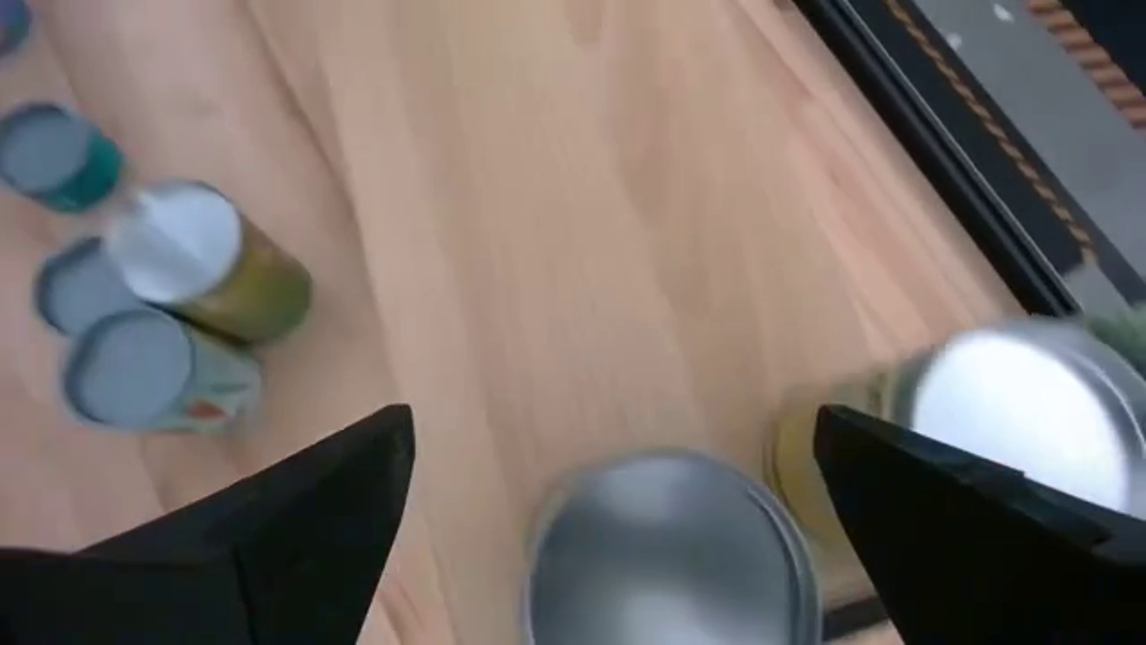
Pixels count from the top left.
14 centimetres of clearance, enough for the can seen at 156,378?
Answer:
Yes
